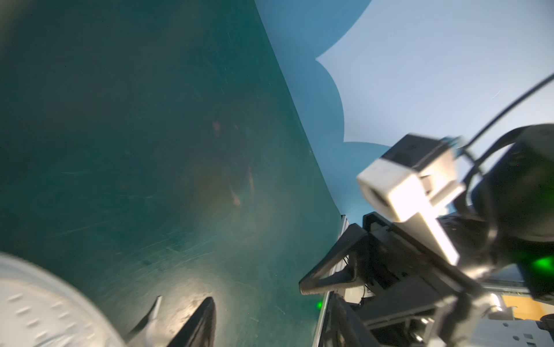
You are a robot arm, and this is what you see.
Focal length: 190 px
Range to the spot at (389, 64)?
423mm
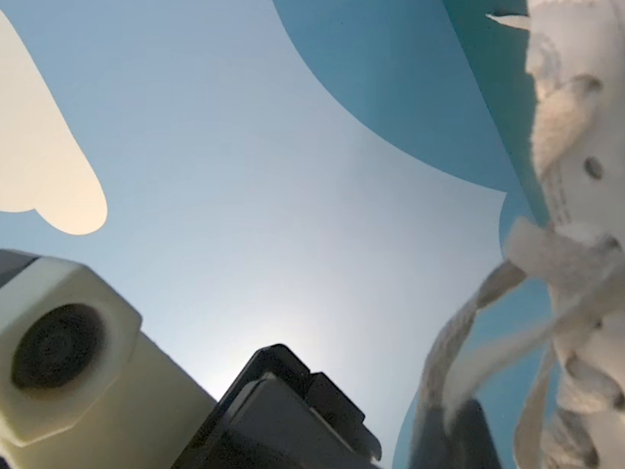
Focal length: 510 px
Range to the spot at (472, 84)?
664mm
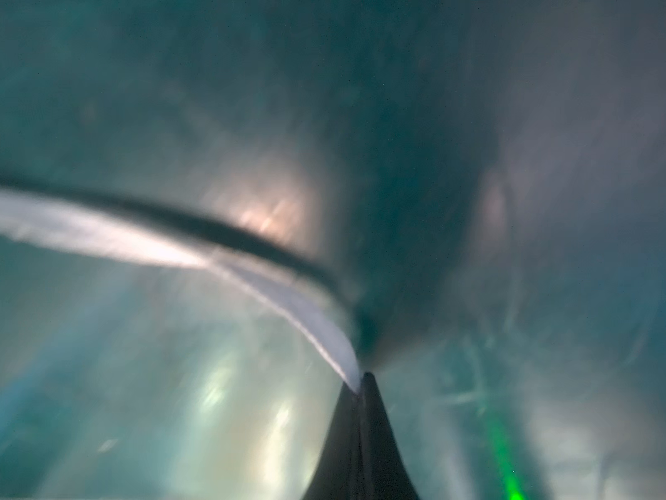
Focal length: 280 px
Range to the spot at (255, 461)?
171mm
